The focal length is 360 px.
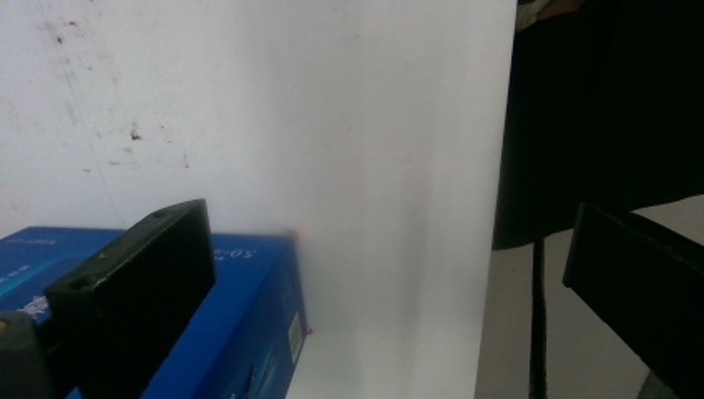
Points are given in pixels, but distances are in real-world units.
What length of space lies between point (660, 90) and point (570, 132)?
2.66 inches

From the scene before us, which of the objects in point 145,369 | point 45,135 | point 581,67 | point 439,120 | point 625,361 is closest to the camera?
point 145,369

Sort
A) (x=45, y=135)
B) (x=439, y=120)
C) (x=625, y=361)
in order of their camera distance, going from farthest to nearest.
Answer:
1. (x=625, y=361)
2. (x=45, y=135)
3. (x=439, y=120)

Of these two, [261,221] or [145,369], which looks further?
[261,221]

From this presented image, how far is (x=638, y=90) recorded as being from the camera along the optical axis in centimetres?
28.8

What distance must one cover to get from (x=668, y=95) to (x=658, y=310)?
0.30 m

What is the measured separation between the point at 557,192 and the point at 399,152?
0.18 m

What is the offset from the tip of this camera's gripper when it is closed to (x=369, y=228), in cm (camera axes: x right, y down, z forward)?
(0.3, 1.4, 15.3)

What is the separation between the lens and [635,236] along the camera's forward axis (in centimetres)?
7.3

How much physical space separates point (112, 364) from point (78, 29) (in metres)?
0.27

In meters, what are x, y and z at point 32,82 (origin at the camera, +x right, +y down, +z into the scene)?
(-0.232, -0.085, 0.260)

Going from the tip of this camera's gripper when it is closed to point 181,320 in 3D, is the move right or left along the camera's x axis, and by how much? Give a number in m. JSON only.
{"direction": "left", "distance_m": 0.049}

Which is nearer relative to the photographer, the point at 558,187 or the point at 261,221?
the point at 261,221

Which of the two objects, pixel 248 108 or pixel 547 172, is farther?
pixel 547 172

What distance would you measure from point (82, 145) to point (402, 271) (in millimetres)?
264

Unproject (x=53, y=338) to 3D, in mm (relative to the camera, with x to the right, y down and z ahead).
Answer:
(-49, 23, 58)

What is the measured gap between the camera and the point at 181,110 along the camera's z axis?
0.25 m

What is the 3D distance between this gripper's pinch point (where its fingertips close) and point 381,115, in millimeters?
135

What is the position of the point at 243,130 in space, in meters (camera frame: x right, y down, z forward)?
(-0.076, -0.048, 0.250)

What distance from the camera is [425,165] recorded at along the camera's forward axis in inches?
9.51

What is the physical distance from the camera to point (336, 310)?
302 millimetres

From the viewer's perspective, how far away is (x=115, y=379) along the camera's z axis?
63 millimetres

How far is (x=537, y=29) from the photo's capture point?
317 mm

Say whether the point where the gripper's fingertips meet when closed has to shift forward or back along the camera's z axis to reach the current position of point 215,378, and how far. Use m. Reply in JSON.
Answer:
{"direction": "forward", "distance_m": 0.051}

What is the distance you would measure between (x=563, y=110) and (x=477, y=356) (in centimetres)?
22.2

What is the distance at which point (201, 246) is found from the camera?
0.09 m

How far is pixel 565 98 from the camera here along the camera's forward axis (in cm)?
30.9
